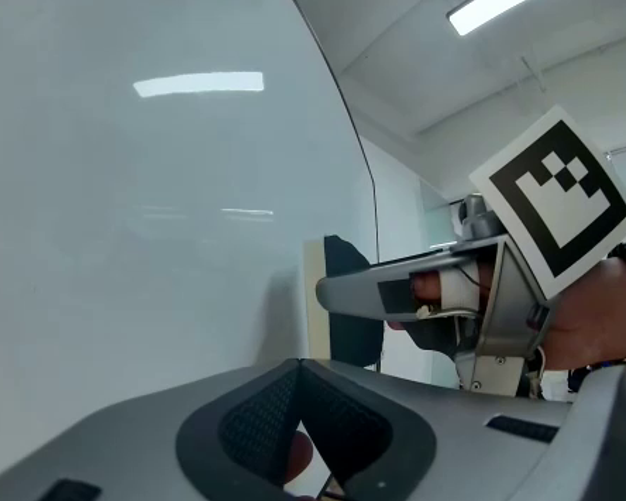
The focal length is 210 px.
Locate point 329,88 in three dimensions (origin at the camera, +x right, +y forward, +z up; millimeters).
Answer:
(39, 422, 374)

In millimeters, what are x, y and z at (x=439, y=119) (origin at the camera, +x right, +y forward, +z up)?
(1739, 2430, 1809)

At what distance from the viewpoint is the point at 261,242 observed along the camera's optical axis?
166mm

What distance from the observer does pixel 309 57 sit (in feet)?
1.02

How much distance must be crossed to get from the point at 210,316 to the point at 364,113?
2.62 m

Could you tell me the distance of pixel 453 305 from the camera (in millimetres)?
107

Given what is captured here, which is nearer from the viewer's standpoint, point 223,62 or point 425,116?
point 223,62

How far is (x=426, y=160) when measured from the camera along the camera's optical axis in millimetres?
2731

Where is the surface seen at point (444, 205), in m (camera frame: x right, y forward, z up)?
(1.760, 2.565, 0.607)

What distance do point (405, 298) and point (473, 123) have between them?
3369 millimetres

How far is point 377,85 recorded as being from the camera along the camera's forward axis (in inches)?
78.44

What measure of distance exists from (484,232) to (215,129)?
17.6 cm

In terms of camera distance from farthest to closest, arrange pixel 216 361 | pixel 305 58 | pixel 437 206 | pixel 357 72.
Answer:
pixel 437 206 → pixel 357 72 → pixel 305 58 → pixel 216 361

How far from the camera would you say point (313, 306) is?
158 millimetres

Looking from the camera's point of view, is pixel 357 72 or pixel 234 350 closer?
pixel 234 350

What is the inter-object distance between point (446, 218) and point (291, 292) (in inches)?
117.72

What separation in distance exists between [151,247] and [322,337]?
0.413ft

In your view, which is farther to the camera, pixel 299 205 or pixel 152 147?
pixel 299 205

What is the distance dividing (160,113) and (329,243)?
13.9 cm

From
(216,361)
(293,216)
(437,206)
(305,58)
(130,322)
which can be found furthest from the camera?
(437,206)

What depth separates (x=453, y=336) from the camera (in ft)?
0.46

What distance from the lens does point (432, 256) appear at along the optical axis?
0.11 meters

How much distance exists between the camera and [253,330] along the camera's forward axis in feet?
0.49
